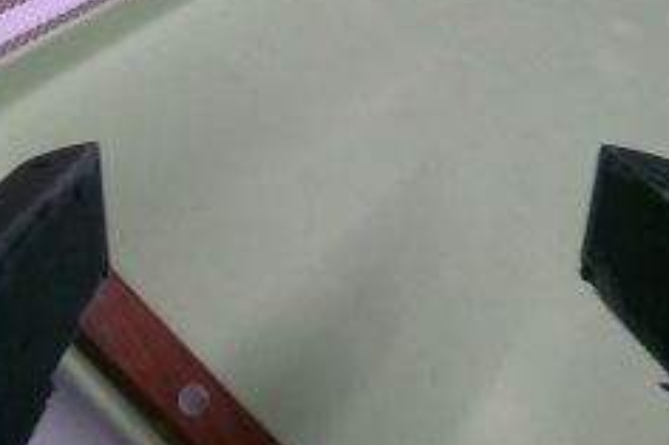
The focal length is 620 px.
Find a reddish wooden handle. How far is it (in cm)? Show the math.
Location: (131, 344)
Endpoints: (157, 424), (212, 371)
Size in the image = √((212 − 157)² + (424 − 371)²) = 76 px
Physical size ≈ 1.5 cm
Distance from the camera = focal length × physical size / size in the image = 620 × 1.5 / 76 = 12.2 cm
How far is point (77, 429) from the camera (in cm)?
12.8
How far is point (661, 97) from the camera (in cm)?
22.2
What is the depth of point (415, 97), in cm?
20.0
